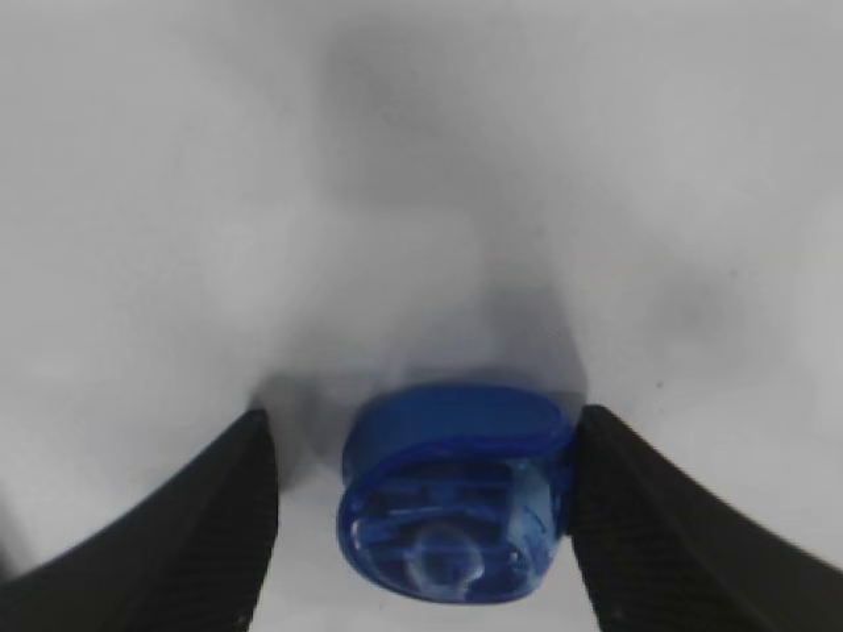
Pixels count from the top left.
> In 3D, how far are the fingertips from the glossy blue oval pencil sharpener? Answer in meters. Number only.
0.020
